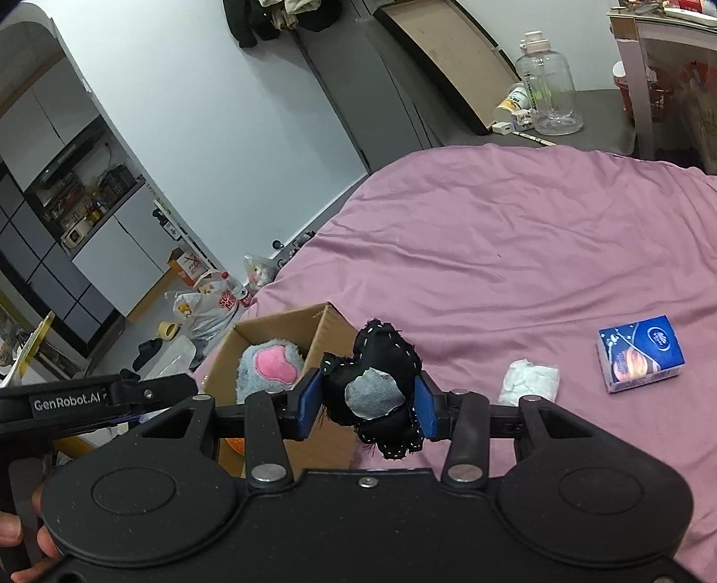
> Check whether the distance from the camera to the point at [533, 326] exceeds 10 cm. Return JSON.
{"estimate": true}
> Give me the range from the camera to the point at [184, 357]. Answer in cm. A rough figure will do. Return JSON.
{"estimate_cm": 138}
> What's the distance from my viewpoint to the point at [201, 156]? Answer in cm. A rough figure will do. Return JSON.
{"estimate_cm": 116}
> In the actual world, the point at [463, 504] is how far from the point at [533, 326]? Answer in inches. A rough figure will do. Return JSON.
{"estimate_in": 10}
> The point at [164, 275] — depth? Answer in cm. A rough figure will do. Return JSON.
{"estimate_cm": 217}
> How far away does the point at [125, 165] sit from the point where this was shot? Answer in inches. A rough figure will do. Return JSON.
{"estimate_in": 76}
